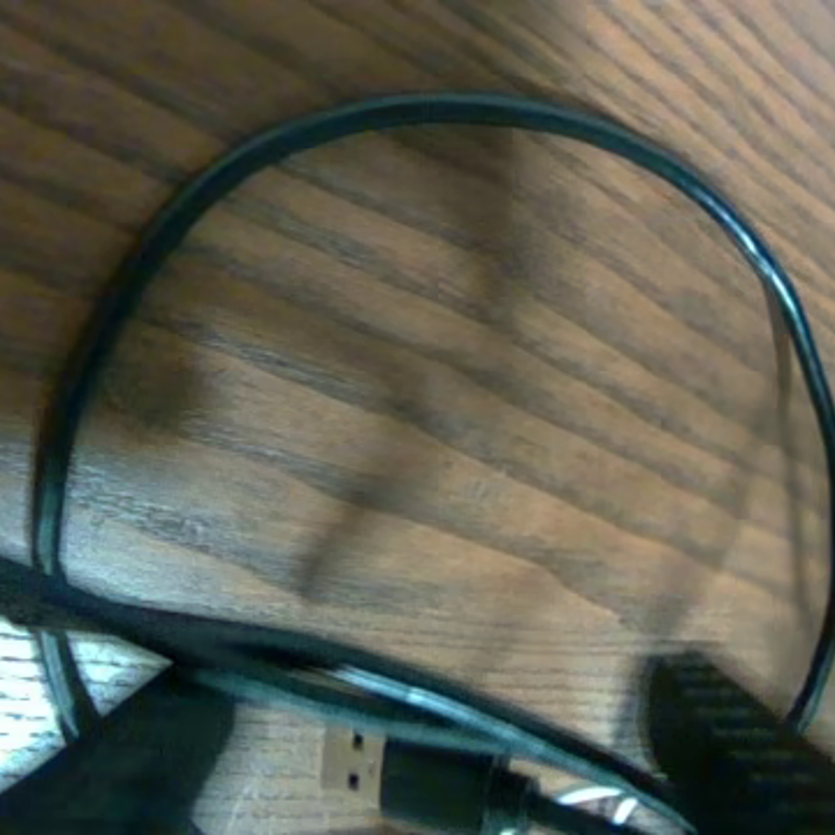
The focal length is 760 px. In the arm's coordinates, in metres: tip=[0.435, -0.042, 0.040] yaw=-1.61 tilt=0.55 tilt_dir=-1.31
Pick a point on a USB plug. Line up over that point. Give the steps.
USB plug: pixel (369, 761)
Spot straight below the gripper: (305, 541)
Gap right in the picture ≈ 0.003 m
Gap up in the picture ≈ -0.035 m
Picture right, in the arm's axes = (cos(yaw), sin(yaw)) = (cos(-1.61), sin(-1.61)) = (-0.039, -0.999)
Picture up, in the arm's axes = (-sin(yaw), cos(yaw)) = (0.999, -0.039)
Move = gap right × picture right + gap up × picture up = 0.003 × (-0.039, -0.999) + (-0.035) × (0.999, -0.039) = (-0.035, -0.002) m
Target = tip + move = (0.435, -0.042) + (-0.035, -0.002) = (0.400, -0.044) m
Distance to move = √((-0.035)² + (-0.002)²) = 0.035 m
Lined up before the move (within 0.02 m)? 0.035 ≥ 0.02, so no
